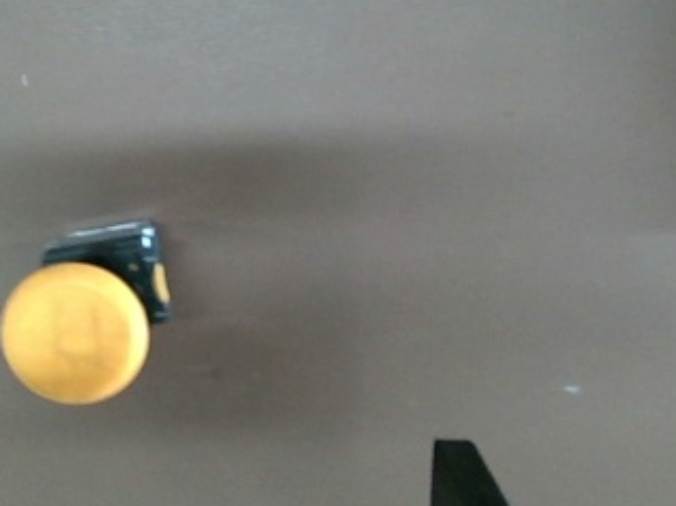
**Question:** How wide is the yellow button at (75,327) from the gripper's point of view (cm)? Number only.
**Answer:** 3.9

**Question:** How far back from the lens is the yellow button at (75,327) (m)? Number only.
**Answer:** 0.217

